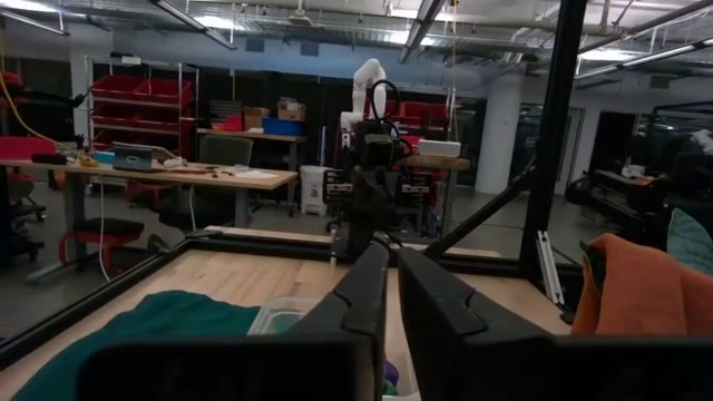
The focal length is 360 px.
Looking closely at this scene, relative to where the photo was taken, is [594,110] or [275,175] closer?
[275,175]

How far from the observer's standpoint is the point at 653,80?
4903 millimetres

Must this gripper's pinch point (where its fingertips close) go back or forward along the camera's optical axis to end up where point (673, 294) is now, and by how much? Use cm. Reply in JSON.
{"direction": "forward", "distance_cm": 6.6}

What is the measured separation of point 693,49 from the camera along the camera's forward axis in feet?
13.298

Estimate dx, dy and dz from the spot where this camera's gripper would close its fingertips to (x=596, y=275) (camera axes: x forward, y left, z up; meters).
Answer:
(0.102, -0.131, -0.024)

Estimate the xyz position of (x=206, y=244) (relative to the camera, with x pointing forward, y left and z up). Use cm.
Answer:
(78.2, 33.1, -8.9)

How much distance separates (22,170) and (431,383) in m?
3.961

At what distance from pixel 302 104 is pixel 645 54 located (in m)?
4.317

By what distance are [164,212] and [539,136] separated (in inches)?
105.42

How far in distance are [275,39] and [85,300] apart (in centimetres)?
527.4

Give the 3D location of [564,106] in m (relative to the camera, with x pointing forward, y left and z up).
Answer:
(0.704, -0.404, 0.192)

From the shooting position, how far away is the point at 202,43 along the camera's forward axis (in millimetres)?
5019

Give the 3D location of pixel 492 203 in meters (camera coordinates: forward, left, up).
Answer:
(0.746, -0.278, 0.001)

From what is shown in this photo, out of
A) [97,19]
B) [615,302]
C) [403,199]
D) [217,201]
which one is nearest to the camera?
[615,302]

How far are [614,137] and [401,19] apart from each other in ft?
11.133

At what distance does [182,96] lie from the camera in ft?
13.306

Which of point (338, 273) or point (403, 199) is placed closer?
point (403, 199)

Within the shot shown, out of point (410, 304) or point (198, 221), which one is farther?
point (198, 221)

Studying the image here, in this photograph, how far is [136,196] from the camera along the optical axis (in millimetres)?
3577

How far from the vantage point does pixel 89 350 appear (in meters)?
0.398

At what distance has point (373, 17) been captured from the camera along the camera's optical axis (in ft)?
14.756

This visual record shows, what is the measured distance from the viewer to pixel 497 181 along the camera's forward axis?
5.323 metres

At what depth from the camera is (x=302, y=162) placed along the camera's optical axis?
4.581 m

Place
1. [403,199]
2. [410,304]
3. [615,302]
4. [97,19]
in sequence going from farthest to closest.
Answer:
[97,19] → [403,199] → [615,302] → [410,304]

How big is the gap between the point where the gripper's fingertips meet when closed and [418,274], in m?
0.025

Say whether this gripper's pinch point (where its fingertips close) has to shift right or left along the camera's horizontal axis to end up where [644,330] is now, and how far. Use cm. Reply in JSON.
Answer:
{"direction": "right", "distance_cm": 12.8}

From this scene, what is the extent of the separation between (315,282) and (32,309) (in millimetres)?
2289
